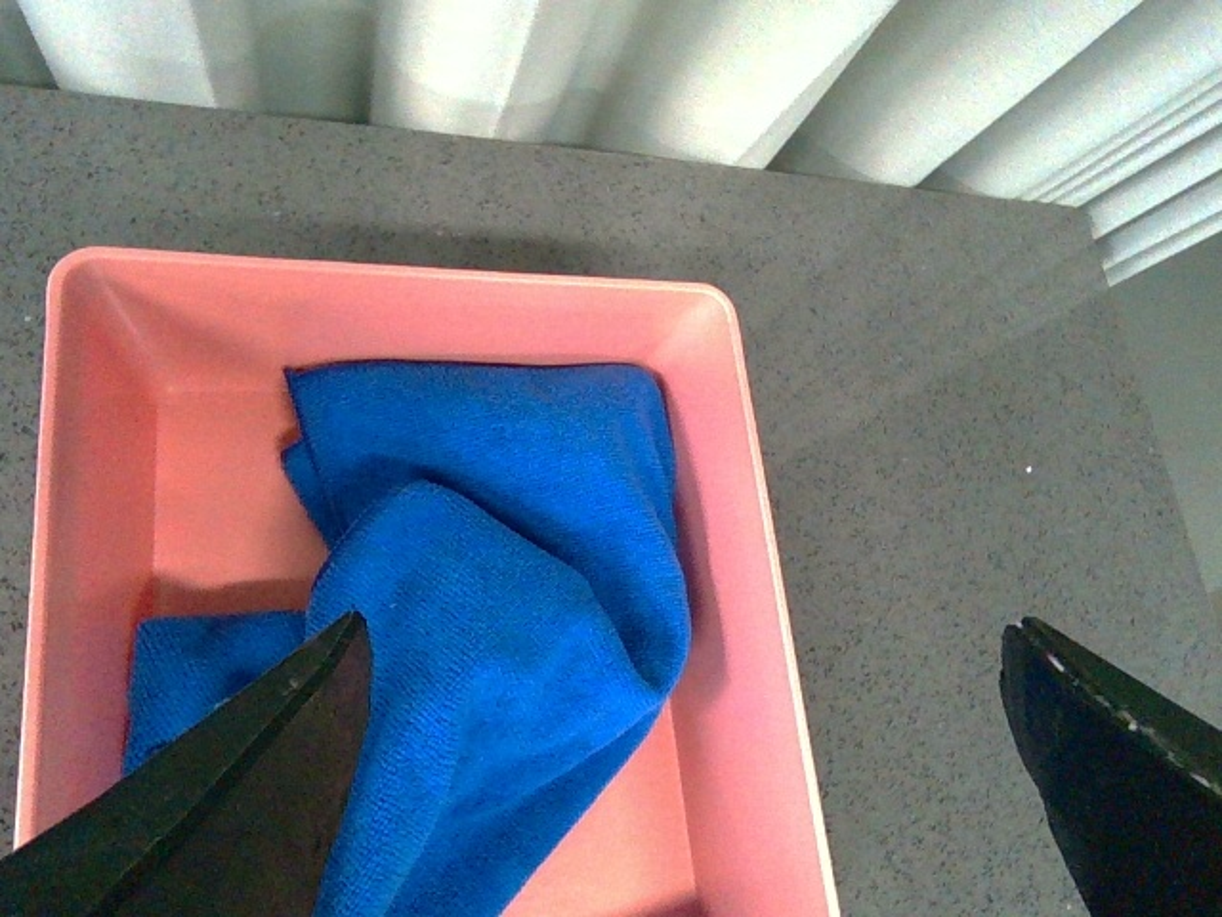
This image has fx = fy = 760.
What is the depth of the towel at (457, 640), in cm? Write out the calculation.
Actual size ≈ 21.5 cm
Endpoints: (138, 635), (690, 644)
Size in pixels = √((690 − 138)² + (644 − 635)²) = 552 px
Depth = focal length × actual size ÷ size in pixels = 760 × 21.5 ÷ 552 = 29.6 cm
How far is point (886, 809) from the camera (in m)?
0.39
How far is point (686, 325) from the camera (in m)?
0.35
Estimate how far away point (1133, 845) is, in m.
0.08
